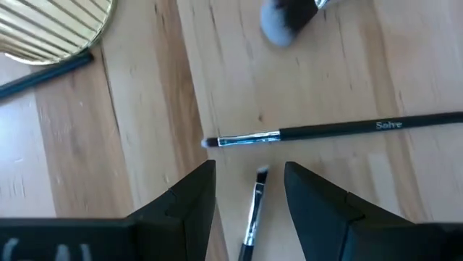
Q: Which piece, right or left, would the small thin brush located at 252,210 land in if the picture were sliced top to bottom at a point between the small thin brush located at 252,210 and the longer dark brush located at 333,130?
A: left
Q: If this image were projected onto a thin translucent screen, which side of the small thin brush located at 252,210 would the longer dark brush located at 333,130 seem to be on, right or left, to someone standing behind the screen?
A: left
